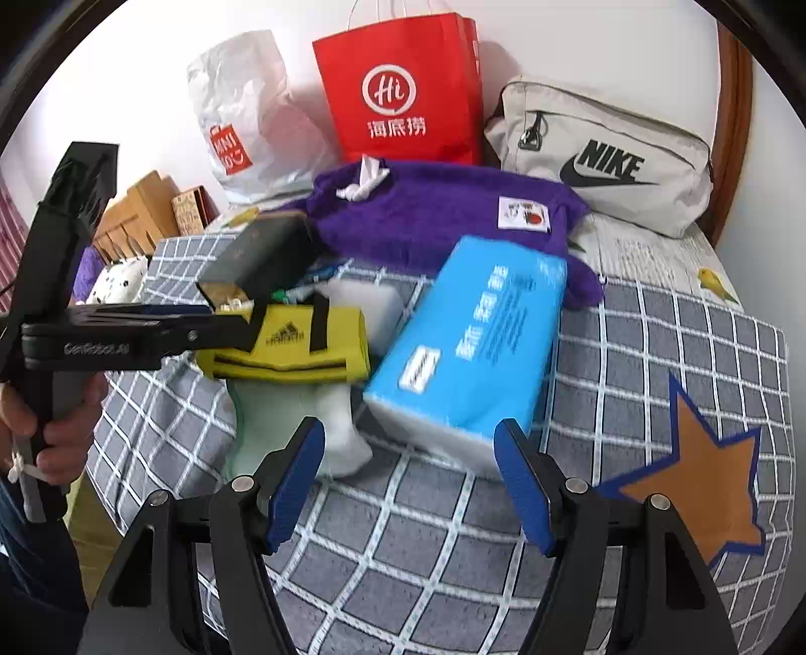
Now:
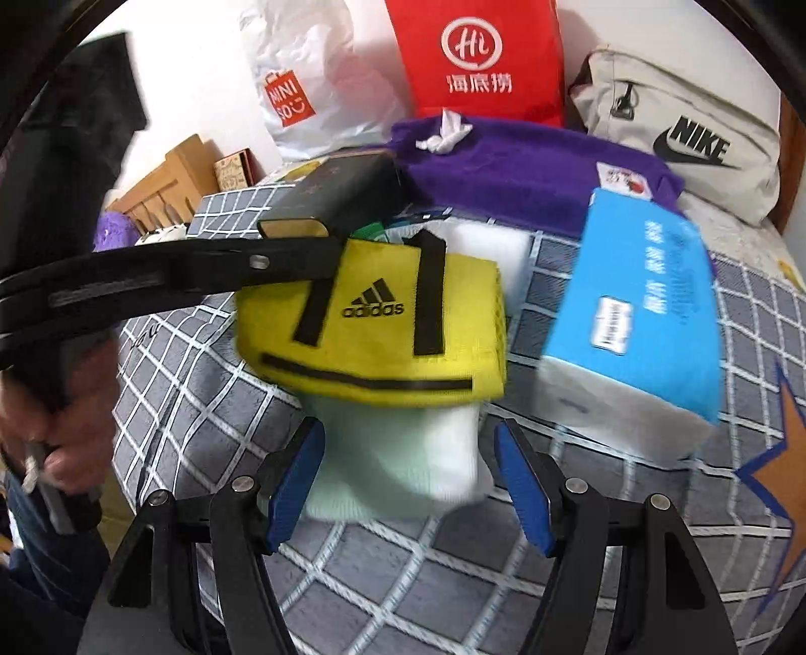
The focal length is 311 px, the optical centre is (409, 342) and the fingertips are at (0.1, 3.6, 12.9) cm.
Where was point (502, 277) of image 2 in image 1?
[367, 325]
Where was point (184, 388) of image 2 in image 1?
[147, 417]
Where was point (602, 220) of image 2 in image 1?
[453, 272]
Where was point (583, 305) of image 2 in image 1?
[405, 352]
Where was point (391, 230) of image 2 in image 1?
[293, 291]
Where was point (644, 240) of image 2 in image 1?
[485, 286]
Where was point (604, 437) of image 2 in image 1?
[440, 455]
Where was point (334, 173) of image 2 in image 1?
[254, 238]
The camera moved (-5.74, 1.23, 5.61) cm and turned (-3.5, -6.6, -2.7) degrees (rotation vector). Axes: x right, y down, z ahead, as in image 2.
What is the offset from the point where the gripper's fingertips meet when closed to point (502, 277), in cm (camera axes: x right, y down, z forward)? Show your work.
Same point in image 1: (367, 325)
Lens distortion: small
Without the rotation = (367, 325) rotated by (3.5, 6.6, 2.7) degrees = (404, 305)
Disparity in x = 404 - 502 = -98 px
Pixels from centre = 404 - 409 = -5 px
Depth = (focal length * move right - pixels from centre * move ahead) / disparity = (311 * (-5.74) - (-5) * 5.61) / (-98) = (-1785.14 - (-28.05)) / (-98) = -1757.09 / (-98) = 17.9 cm
Right of the camera: about 5.7 cm
Down from the camera: about -4.0 cm
Offset = (right, down, depth) - fingertips = (5.7, -4.0, 17.9) - (0.1, 3.6, 12.9) = (5.6, -7.6, 5.0) cm
Between the fingers? no
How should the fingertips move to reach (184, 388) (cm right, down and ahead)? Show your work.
Same point in image 1: (147, 417)
Lens distortion: too large to triangulate
Estimated depth: about 19.8 cm
Right of the camera: about -17.9 cm
Down from the camera: about 3.6 cm
Offset = (right, down, depth) - fingertips = (-17.9, 3.6, 19.8) - (0.1, 3.6, 12.9) = (-18.0, 0.0, 6.9) cm
Between the fingers? no
